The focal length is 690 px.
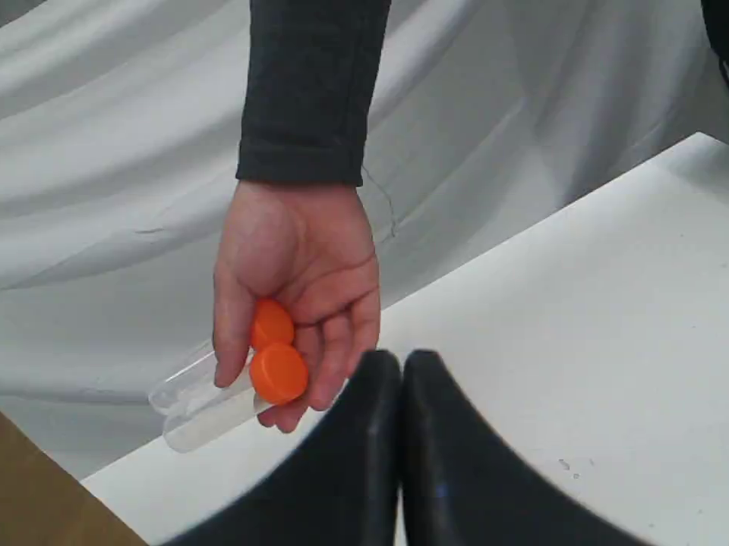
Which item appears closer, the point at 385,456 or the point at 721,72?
the point at 385,456

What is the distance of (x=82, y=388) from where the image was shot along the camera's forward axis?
1.27 m

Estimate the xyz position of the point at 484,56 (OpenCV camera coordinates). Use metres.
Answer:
(0.201, -0.363, 1.132)

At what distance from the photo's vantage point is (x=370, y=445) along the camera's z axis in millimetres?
84

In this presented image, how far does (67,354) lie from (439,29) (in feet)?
2.75

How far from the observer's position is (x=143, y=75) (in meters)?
1.05

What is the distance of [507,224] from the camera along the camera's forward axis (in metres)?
1.28

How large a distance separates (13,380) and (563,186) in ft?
3.41

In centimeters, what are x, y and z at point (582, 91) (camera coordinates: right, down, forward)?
(39.3, -32.8, 121.6)

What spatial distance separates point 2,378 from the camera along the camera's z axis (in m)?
1.25

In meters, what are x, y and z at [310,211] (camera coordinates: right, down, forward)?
(-0.029, -0.033, 0.375)

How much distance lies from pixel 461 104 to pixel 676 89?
1.347 feet

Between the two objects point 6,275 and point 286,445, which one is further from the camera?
point 6,275

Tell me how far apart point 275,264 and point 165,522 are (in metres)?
0.36

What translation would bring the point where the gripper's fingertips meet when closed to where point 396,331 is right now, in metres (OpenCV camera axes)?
(0.025, 0.034, 0.555)

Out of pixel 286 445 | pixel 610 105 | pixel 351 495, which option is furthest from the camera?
pixel 610 105

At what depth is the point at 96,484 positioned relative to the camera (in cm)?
78.2

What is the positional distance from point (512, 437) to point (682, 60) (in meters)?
1.01

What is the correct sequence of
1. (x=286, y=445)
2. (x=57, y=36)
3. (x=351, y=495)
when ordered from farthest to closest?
(x=57, y=36) → (x=286, y=445) → (x=351, y=495)

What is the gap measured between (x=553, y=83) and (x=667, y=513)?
3.225 feet

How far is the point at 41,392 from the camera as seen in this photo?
1.27 meters

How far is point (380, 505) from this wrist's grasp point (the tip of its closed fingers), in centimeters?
5.1

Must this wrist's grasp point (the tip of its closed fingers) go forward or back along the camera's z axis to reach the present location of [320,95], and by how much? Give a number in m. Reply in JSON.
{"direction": "forward", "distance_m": 0.249}

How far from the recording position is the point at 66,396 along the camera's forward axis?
1.27 m

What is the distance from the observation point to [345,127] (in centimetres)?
37.8

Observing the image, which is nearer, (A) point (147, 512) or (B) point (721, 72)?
(A) point (147, 512)

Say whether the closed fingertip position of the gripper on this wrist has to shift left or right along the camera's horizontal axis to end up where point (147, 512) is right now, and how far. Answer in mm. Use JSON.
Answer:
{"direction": "left", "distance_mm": 203}
